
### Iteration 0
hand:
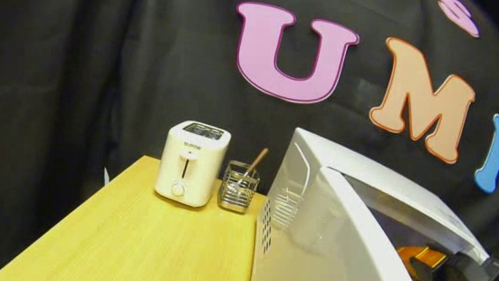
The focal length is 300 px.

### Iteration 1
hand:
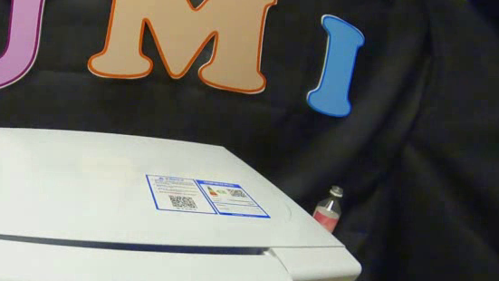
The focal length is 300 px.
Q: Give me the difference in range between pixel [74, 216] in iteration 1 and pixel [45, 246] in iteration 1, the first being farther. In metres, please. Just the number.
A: 0.031
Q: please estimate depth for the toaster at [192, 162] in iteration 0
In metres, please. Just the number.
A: 0.577
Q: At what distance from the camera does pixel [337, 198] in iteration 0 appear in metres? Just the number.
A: 0.273
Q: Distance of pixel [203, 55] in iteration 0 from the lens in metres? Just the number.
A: 0.798
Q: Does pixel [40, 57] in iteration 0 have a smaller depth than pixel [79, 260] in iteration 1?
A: nope
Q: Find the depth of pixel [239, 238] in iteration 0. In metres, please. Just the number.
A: 0.551
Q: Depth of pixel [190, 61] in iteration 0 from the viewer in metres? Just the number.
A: 0.798
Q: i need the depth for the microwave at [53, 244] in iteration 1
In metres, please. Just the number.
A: 0.099
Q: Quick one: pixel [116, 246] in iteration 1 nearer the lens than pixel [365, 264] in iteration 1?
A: yep
